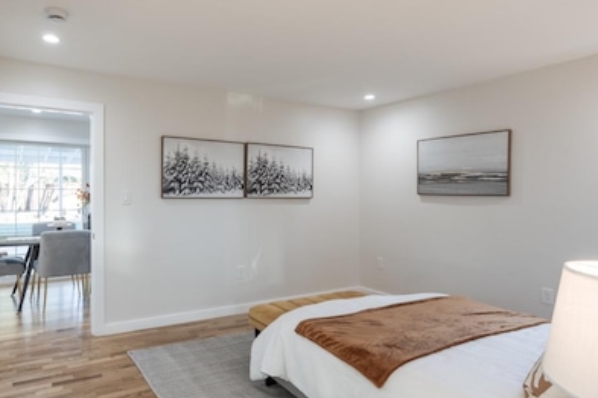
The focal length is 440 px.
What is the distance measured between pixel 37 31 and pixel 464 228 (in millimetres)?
4102

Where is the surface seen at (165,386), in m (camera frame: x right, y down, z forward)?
(-0.90, 1.23, 2.93)

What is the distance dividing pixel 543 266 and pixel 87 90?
4164 mm

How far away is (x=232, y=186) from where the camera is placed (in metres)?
4.59

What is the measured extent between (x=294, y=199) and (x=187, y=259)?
1439 millimetres

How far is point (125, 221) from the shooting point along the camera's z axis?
154 inches

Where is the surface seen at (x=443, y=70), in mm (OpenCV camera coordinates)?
(1235, -1138, 3902)

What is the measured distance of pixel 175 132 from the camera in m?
4.18

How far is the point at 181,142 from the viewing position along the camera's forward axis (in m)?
4.20

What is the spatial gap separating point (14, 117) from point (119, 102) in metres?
3.54

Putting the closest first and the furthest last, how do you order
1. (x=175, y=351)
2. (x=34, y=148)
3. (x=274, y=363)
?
(x=274, y=363) < (x=175, y=351) < (x=34, y=148)

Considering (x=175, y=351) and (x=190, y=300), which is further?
(x=190, y=300)

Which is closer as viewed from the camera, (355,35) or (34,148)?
(355,35)

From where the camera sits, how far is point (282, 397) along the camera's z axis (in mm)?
2912

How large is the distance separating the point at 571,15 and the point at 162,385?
3.45 m

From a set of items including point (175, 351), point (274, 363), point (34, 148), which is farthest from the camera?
point (34, 148)

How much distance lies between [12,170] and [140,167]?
12.7 ft

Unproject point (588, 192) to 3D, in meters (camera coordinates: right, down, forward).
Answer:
(2.17, -0.08, 3.67)

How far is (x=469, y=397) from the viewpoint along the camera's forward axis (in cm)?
186

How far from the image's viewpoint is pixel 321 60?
3482mm

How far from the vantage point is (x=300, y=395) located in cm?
274

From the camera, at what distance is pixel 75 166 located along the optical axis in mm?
6939

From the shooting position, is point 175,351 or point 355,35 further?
point 175,351
